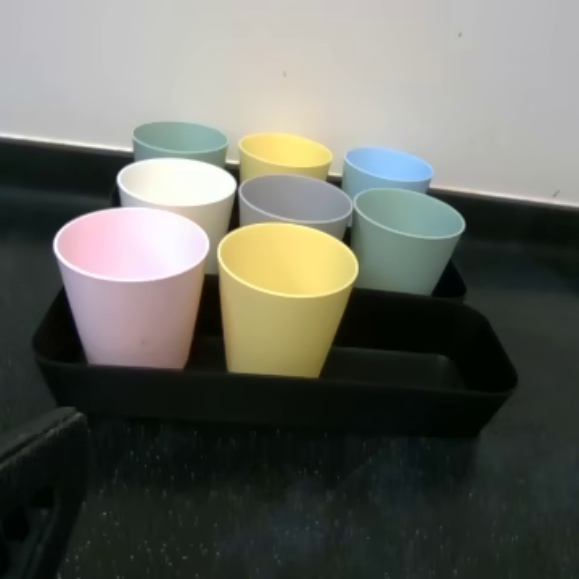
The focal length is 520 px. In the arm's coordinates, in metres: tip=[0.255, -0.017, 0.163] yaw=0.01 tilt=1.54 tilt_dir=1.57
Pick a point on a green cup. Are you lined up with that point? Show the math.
Green cup: at (406, 238)
Spot straight below the gripper: below the image
Gap right in the image ≈ 0.051 m
Gap up in the image ≈ 0.235 m
Image right, in the arm's axes = (cos(yaw), sin(yaw)) = (cos(0.01), sin(0.01)) = (1.000, 0.010)
Image up, in the arm's axes = (-sin(yaw), cos(yaw)) = (-0.010, 1.000)
Move = gap right × image right + gap up × image up = 0.051 × (1.000, 0.010) + 0.235 × (-0.010, 1.000) = (0.049, 0.236) m
Goal = tip + move = (0.255, -0.017) + (0.049, 0.236) = (0.304, 0.219) m
Distance to move = √(0.049² + 0.236²) = 0.241 m
Lined up (within 0.02 m)? 0.241 ≥ 0.02, so no
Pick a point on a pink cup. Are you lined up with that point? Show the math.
Pink cup: at (134, 290)
Spot straight below the gripper: below the image
Gap right in the image ≈ -0.083 m
Gap up in the image ≈ 0.137 m
Image right, in the arm's axes = (cos(yaw), sin(yaw)) = (cos(0.01), sin(0.01)) = (1.000, 0.010)
Image up, in the arm's axes = (-sin(yaw), cos(yaw)) = (-0.010, 1.000)
Move = gap right × image right + gap up × image up = -0.083 × (1.000, 0.010) + 0.137 × (-0.010, 1.000) = (-0.084, 0.136) m
Goal = tip + move = (0.255, -0.017) + (-0.084, 0.136) = (0.171, 0.119) m
Distance to move = √((-0.084)² + 0.136²) = 0.160 m
Lined up (within 0.02 m)? 0.160 ≥ 0.02, so no
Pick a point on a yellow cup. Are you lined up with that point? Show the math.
Yellow cup: at (287, 298)
Spot straight below the gripper: below the image
Gap right in the image ≈ -0.014 m
Gap up in the image ≈ 0.142 m
Image right, in the arm's axes = (cos(yaw), sin(yaw)) = (cos(0.01), sin(0.01)) = (1.000, 0.010)
Image up, in the arm's axes = (-sin(yaw), cos(yaw)) = (-0.010, 1.000)
Move = gap right × image right + gap up × image up = -0.014 × (1.000, 0.010) + 0.142 × (-0.010, 1.000) = (-0.015, 0.142) m
Goal = tip + move = (0.255, -0.017) + (-0.015, 0.142) = (0.240, 0.125) m
Distance to move = √((-0.015)² + 0.142²) = 0.143 m
Lined up (within 0.02 m)? 0.143 ≥ 0.02, so no
